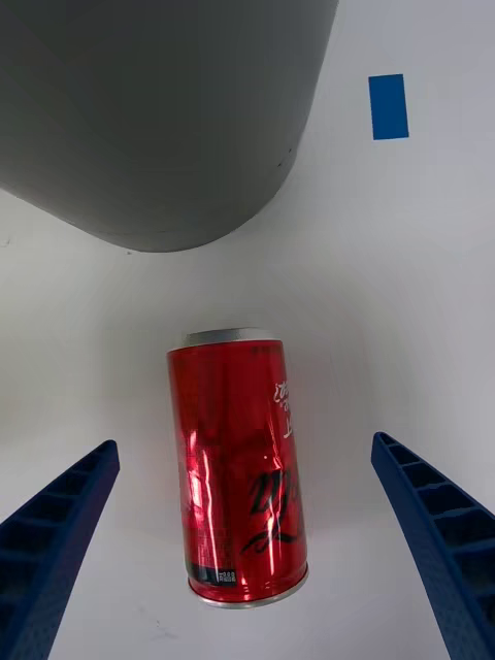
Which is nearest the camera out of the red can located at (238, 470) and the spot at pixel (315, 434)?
the red can located at (238, 470)
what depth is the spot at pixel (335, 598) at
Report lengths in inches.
7.7 inches
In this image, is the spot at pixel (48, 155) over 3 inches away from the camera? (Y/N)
Y
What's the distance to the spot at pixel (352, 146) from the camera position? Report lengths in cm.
22.1 centimetres
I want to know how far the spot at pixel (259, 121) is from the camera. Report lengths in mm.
140 millimetres
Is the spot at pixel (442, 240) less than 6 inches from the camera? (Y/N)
N
